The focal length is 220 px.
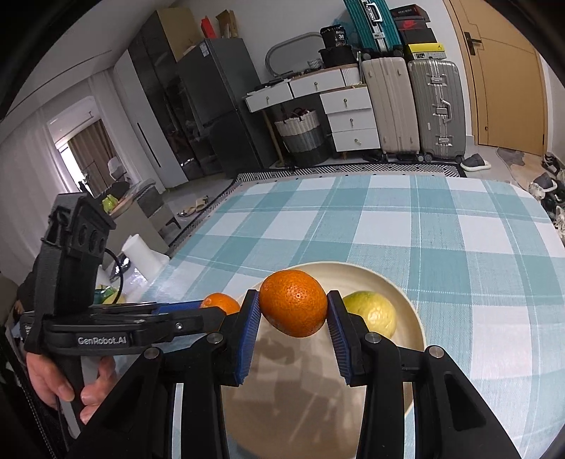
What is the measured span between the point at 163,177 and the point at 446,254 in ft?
13.231

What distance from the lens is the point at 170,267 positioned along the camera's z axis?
1.310 feet

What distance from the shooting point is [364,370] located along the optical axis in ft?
0.213

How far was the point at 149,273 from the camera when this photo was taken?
56.1cm

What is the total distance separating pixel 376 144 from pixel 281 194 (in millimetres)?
1567

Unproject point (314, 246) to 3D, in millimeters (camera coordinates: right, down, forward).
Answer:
(30, 3, 308)

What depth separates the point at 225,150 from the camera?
7.394 ft

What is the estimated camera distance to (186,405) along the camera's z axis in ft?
0.143

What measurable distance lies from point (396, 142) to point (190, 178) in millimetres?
2977

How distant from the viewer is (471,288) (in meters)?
0.173

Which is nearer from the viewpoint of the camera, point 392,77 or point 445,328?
point 445,328

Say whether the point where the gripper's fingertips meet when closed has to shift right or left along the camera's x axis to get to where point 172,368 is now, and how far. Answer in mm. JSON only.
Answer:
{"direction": "left", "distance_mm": 46}

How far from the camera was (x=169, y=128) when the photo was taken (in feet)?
8.081

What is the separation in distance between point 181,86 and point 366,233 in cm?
290.7

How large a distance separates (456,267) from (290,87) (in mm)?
1851

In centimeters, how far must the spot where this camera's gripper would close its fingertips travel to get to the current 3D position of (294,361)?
9.6

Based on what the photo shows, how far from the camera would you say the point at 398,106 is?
4.292ft

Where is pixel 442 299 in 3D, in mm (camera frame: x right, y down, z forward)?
(156, 57, 182)

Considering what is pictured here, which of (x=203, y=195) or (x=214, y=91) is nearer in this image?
(x=214, y=91)

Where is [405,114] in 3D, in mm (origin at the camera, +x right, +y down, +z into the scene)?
(899, -1034, 1333)

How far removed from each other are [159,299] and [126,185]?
7.221 feet

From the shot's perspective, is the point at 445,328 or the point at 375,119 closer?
the point at 445,328

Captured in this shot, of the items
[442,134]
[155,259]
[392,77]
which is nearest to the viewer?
[155,259]

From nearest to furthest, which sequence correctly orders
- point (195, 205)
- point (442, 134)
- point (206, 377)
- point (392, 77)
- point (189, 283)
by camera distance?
point (206, 377) < point (189, 283) < point (392, 77) < point (442, 134) < point (195, 205)

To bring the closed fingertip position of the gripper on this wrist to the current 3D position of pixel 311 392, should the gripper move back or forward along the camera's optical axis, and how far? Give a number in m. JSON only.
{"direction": "forward", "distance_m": 0.030}

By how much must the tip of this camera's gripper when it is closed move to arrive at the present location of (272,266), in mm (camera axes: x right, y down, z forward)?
(-30, -5, 175)

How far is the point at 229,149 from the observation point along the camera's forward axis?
87.63 inches
